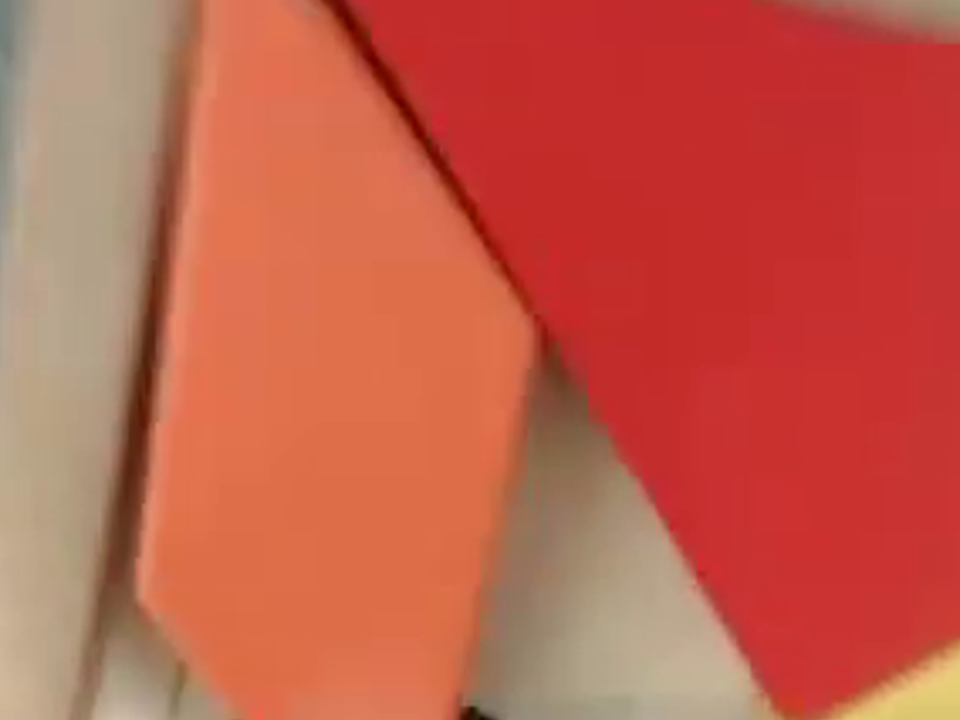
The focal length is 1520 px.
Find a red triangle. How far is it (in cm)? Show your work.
Location: (917, 312)
Endpoints: (750, 657), (914, 36)
Apparent size = √((914 - 750)² + (657 - 36)²) = 642 px
True size ≈ 4.7 cm
Distance from the camera = focal length · true size / apparent size = 1520 · 4.7 / 642 = 11.1 cm
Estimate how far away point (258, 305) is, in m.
0.111
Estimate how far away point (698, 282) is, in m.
0.110
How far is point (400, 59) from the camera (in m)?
0.104
